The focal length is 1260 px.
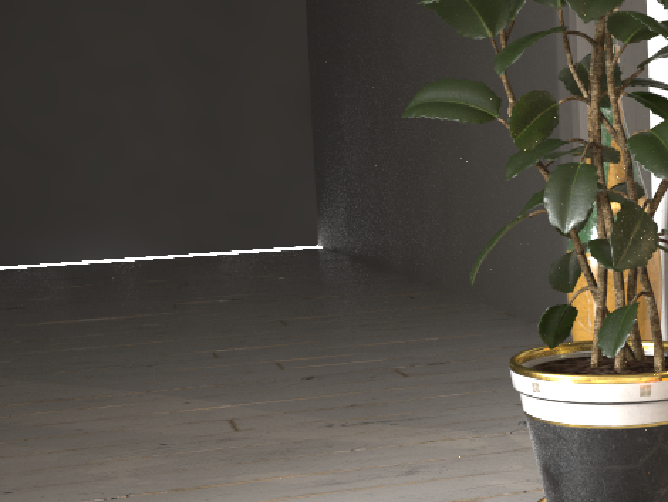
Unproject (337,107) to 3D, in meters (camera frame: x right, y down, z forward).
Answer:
(0.03, -0.87, 7.66)

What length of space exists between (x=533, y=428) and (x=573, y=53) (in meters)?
2.31

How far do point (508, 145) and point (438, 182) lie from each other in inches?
37.8

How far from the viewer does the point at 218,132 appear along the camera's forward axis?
8.39 metres

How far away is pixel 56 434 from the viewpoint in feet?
10.4

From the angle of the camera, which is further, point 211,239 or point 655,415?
point 211,239

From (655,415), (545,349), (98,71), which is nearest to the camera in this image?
(655,415)

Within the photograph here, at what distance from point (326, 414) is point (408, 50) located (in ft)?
10.3

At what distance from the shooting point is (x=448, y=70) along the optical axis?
540 centimetres

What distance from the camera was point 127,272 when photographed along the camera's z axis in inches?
289

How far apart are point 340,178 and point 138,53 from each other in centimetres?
163

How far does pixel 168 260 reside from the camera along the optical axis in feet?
26.2

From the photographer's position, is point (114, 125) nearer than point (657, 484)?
No

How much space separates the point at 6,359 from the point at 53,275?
306 cm

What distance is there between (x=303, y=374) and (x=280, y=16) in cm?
503

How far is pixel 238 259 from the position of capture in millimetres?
7826

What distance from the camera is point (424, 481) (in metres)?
2.52

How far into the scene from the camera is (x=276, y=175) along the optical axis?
849cm

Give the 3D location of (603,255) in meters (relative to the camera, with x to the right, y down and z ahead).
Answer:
(0.44, 0.01, 2.05)

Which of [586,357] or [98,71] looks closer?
[586,357]

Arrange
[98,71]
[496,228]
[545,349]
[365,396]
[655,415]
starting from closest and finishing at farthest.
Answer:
1. [655,415]
2. [545,349]
3. [365,396]
4. [496,228]
5. [98,71]

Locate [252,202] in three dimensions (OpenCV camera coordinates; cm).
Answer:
(-54, -32, 847)

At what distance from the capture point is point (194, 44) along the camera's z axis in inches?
328
